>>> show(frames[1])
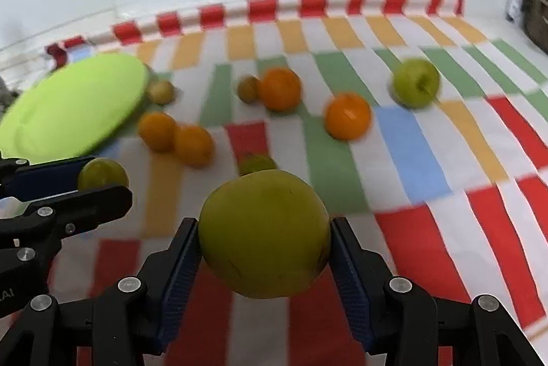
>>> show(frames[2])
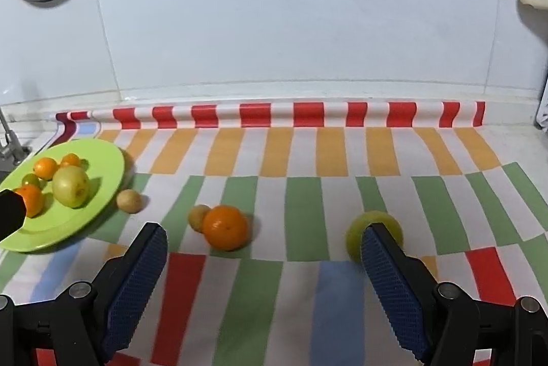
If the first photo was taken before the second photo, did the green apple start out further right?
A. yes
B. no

A. yes

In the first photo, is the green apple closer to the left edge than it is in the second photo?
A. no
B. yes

A. no

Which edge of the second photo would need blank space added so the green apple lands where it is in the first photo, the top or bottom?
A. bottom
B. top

A. bottom

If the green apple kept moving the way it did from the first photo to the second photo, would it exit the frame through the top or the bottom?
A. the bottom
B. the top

A. the bottom

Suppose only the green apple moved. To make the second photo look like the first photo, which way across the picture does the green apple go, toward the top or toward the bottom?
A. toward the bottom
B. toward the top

B. toward the top

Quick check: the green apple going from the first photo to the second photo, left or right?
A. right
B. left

B. left

